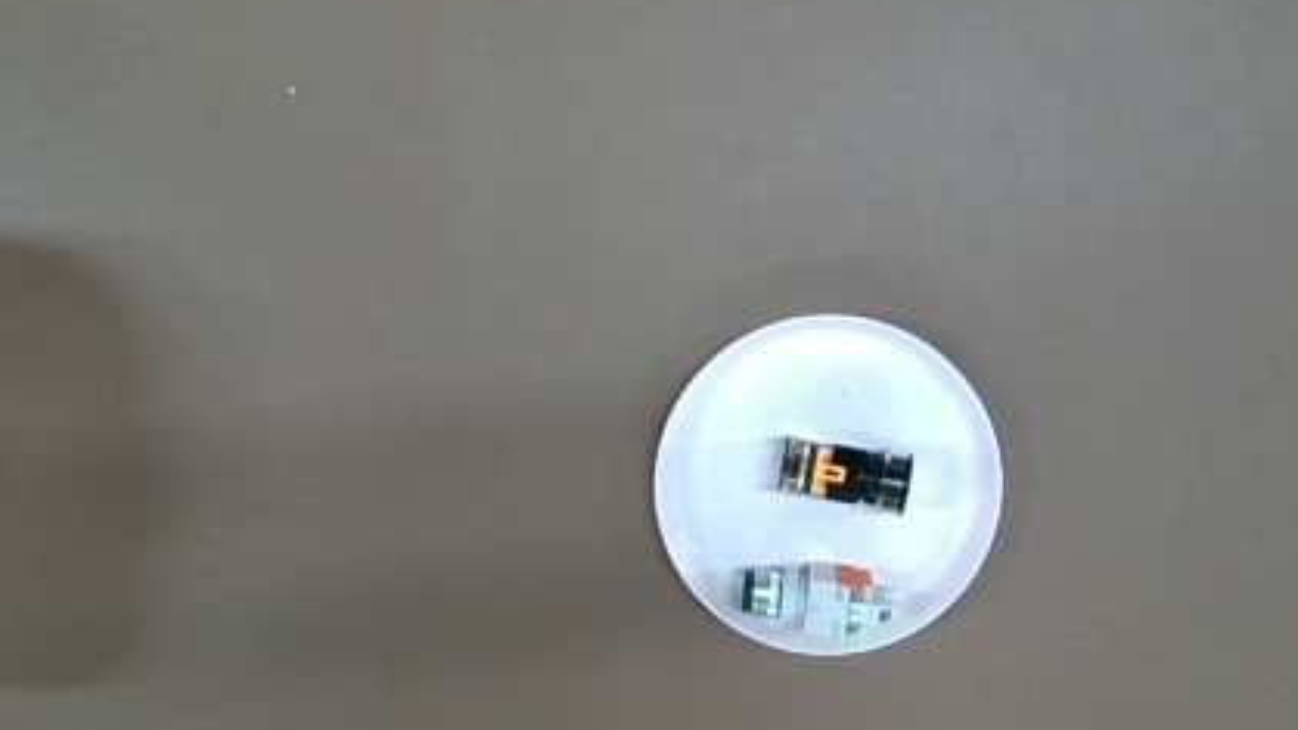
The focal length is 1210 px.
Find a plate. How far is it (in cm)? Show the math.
Location: (849, 380)
Edge pixels: (656, 484), (1001, 484)
Size in pixels = 1001 - 656 = 345 px
Physical size: about 18.5 cm
Depth = focal length * physical size / size in pixels = 1210 * 18.5 / 345 = 64.9 cm
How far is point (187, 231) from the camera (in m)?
0.65
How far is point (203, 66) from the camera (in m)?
0.64
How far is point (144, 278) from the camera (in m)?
0.66
